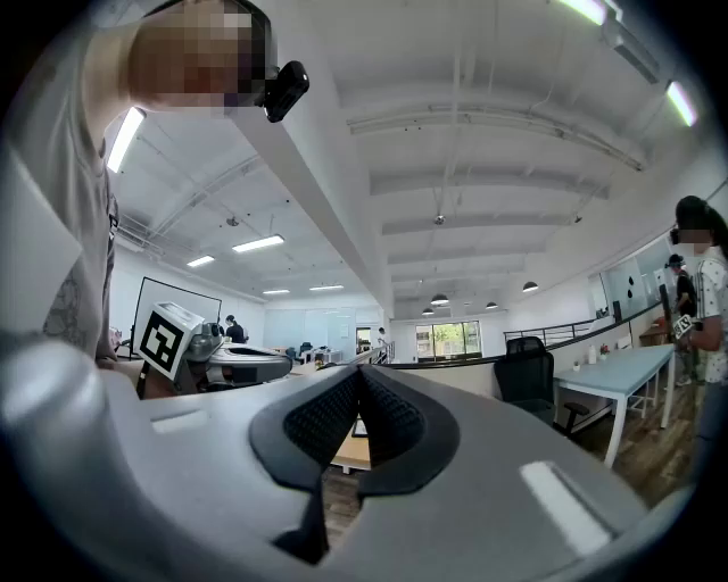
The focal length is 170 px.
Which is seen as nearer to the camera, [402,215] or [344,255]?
[344,255]

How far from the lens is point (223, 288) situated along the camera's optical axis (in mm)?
5265

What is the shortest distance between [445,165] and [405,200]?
104.0cm

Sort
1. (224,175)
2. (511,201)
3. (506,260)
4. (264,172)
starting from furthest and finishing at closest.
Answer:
1. (506,260)
2. (511,201)
3. (264,172)
4. (224,175)

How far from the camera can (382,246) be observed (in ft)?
14.882

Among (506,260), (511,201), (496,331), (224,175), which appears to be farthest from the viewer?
(496,331)

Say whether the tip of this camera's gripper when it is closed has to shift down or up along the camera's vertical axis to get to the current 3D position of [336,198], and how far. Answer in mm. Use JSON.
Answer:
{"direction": "up", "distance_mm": 766}

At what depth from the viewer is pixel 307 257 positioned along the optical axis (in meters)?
5.279

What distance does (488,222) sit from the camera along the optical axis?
3.522 m

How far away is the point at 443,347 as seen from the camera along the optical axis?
250.88 inches

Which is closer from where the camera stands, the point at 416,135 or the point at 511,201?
the point at 416,135

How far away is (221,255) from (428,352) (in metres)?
8.391

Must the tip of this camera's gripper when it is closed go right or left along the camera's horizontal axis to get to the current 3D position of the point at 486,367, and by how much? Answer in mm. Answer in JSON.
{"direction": "right", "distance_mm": 1003}

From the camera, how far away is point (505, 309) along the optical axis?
19.918ft

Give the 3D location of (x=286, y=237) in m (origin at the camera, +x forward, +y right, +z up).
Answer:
(4.132, -1.975, 1.252)

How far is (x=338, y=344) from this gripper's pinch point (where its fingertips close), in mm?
6427

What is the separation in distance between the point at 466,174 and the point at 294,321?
22.699 feet

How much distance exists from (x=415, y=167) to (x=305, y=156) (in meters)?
2.255

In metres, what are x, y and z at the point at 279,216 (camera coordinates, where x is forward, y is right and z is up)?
(3.376, -1.812, 1.500)

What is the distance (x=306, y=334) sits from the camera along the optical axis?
6.300 meters

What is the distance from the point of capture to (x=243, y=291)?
19.605 ft

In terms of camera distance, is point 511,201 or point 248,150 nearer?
point 248,150

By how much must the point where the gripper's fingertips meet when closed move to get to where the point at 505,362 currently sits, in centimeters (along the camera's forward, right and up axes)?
(96.0, 114.0, -55.6)

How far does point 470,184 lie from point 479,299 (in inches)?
224.59

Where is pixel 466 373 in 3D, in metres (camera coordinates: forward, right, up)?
(1.165, 0.833, -0.705)

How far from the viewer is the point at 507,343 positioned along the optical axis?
3.593ft

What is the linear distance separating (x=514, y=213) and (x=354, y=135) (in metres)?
4.070
